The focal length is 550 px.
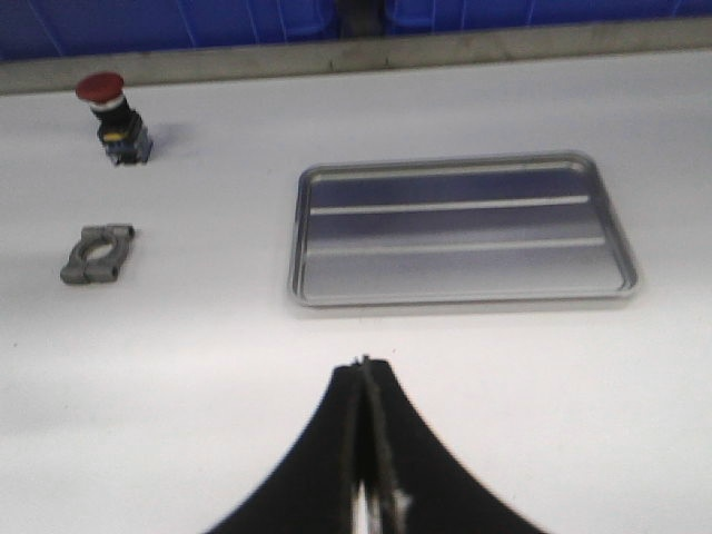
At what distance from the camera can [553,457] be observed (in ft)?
0.99

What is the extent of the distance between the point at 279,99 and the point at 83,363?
1.009ft

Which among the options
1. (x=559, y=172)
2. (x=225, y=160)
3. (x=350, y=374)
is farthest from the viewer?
(x=225, y=160)

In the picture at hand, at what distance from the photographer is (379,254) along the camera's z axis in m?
0.40

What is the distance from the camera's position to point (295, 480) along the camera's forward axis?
0.07 meters

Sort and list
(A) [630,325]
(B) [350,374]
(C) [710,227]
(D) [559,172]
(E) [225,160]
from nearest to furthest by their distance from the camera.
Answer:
(B) [350,374] → (A) [630,325] → (C) [710,227] → (D) [559,172] → (E) [225,160]

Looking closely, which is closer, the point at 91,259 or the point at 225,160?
the point at 91,259

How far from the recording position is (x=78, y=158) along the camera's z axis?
50.8cm

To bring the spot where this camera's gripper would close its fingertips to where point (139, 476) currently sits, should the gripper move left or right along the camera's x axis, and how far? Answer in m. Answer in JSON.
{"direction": "left", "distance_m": 0.124}

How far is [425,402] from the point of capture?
32.9cm

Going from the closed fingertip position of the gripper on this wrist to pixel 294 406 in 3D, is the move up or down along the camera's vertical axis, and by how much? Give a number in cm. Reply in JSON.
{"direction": "down", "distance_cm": 6.1}

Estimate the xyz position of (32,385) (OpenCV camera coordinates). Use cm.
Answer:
(-20.7, 8.5, 35.7)

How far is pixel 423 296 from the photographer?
0.38 metres

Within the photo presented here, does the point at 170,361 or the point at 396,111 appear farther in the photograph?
the point at 396,111

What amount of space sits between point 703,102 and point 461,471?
0.53 meters

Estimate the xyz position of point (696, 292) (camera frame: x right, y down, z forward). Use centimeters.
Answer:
(22.7, 2.5, 36.4)

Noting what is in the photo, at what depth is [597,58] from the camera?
1.793 ft

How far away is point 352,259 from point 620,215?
20.3cm

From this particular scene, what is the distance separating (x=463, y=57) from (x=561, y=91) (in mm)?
104

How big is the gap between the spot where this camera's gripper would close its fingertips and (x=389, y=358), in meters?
0.24

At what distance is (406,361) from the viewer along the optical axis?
0.35 m

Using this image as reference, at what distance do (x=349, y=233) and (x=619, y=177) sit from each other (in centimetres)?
21.9

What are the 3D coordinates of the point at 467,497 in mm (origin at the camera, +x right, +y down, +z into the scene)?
(14, 30, 67)

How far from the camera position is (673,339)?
13.52 inches

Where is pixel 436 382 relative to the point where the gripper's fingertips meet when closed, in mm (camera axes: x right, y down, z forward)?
(48, 46, 220)

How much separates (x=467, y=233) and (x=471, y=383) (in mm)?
121

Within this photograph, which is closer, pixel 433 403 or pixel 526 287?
pixel 433 403
